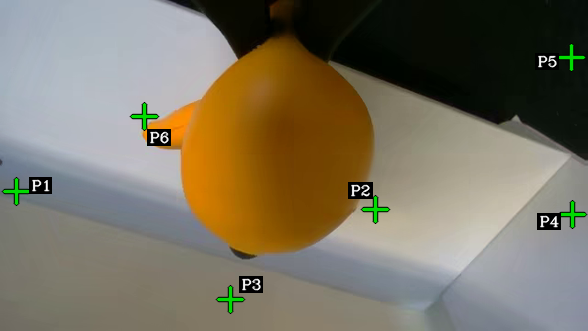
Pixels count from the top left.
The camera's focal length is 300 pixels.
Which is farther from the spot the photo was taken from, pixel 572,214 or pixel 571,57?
pixel 571,57
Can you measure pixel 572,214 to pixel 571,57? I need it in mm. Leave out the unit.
152
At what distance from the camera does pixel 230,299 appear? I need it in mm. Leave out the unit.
246
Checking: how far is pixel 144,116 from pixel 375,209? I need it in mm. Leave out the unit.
189
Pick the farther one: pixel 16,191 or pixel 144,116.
pixel 16,191
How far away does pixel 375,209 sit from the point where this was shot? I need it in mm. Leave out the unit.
244
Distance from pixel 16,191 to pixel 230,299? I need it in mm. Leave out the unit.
206
